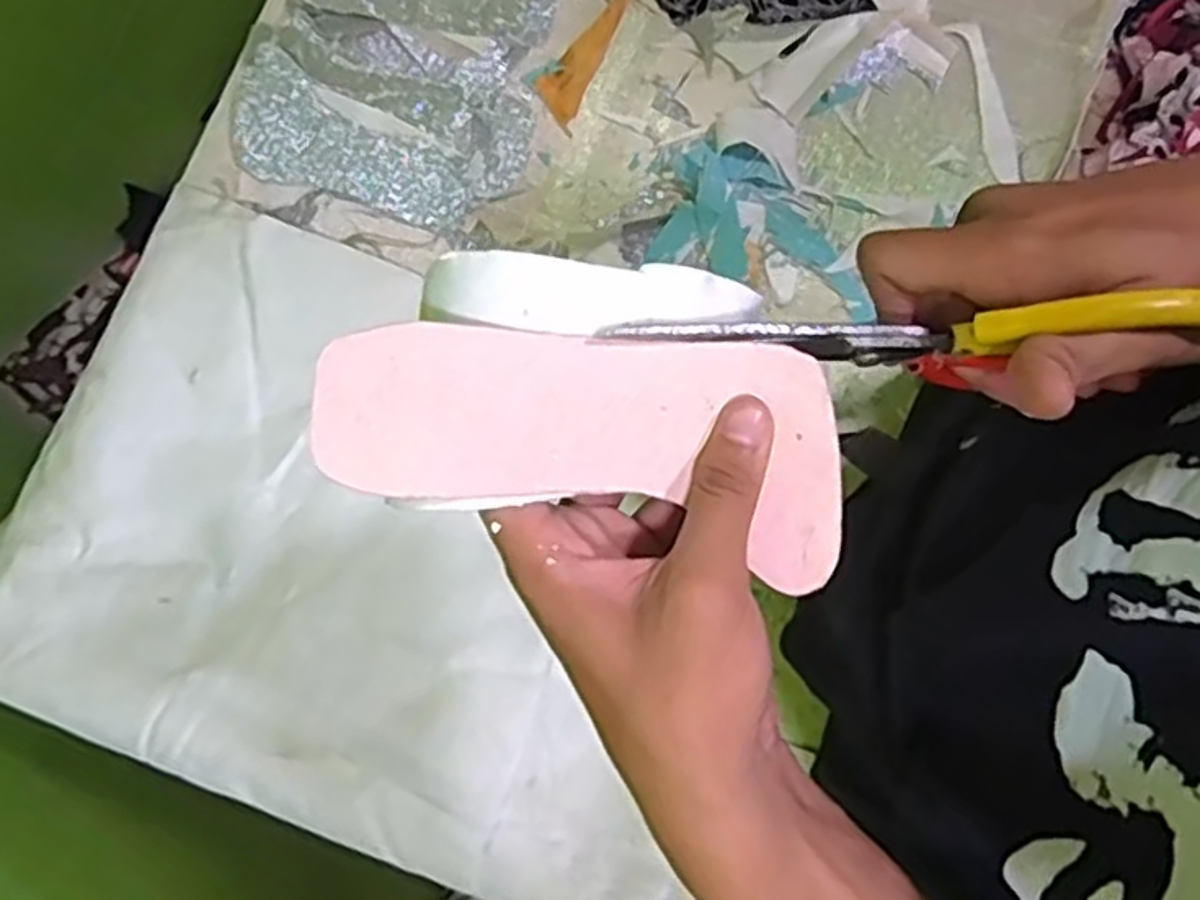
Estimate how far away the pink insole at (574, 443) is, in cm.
29.4
